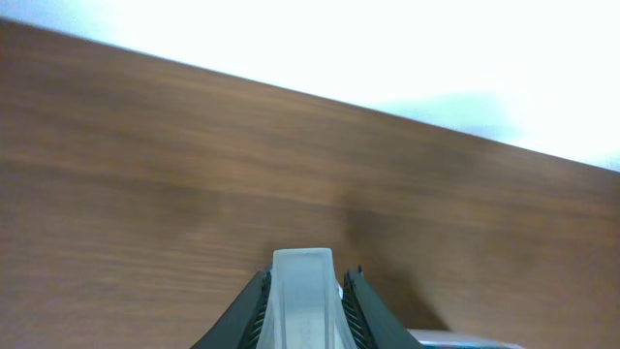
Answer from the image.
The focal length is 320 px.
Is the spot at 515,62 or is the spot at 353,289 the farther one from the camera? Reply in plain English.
The spot at 515,62 is the more distant one.
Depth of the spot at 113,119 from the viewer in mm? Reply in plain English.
It's about 334 millimetres away.
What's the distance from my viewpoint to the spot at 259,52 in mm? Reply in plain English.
Looks like 358 millimetres.
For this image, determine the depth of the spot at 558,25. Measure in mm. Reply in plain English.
Depth: 302 millimetres.
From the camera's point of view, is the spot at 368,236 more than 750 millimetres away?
nope
